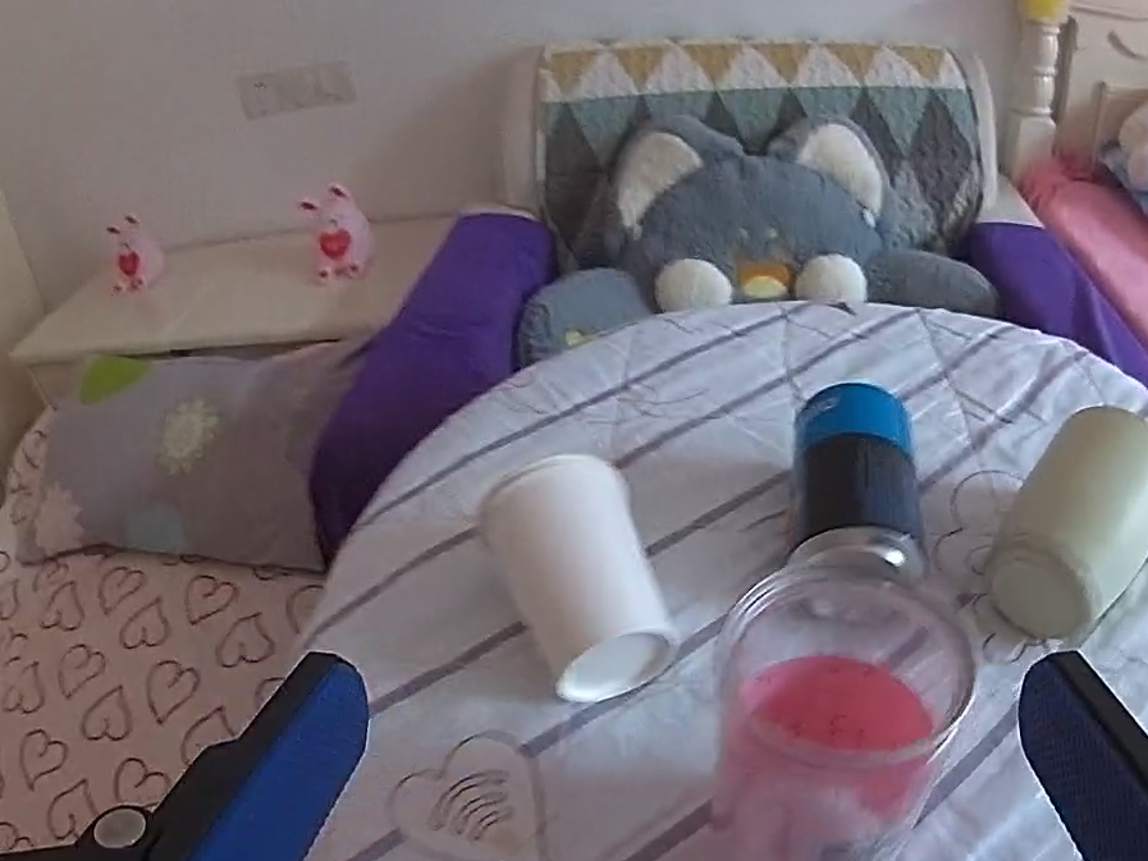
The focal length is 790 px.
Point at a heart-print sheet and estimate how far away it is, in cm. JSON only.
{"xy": [54, 690], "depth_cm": 77.5}
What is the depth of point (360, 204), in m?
1.390
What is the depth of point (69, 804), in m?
0.649
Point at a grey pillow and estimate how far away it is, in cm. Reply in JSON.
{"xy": [161, 453], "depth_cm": 97.0}
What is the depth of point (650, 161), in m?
1.047
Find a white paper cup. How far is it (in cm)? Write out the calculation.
Location: (559, 522)
Edges: (532, 464), (636, 687)
Size in the image = √((636 − 532)² + (687 − 464)²) = 246 px
Physical size ≈ 10.8 cm
Depth = focal length × physical size ÷ size in the image = 790 × 10.8 ÷ 246 = 34.7 cm
